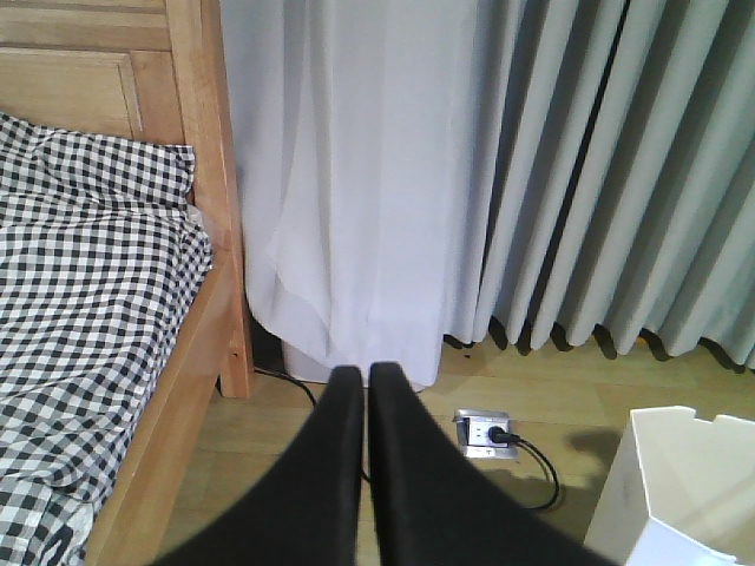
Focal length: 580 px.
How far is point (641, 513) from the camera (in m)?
0.625
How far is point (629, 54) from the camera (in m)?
1.041
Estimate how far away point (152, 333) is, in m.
0.743
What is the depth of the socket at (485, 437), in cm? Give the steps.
Real size: about 9.9 cm
Endpoints: (485, 410), (485, 458)
Size in the image = 458 - 410 = 48 px
Depth = focal length * real size / size in the image = 580 * 9.9 / 48 = 119.6 cm
